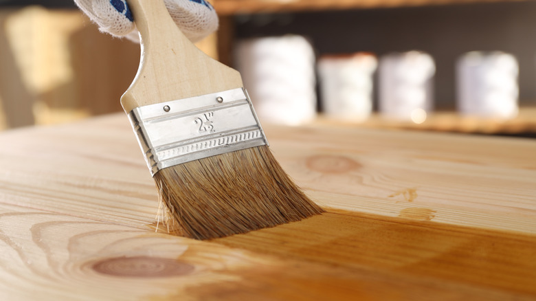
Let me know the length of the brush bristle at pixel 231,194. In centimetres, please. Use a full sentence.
The longest visible dimension of the brush bristle at pixel 231,194 is 7.7 centimetres.
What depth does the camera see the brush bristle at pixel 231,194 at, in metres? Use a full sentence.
From the lens, the brush bristle at pixel 231,194 is about 0.464 metres away.
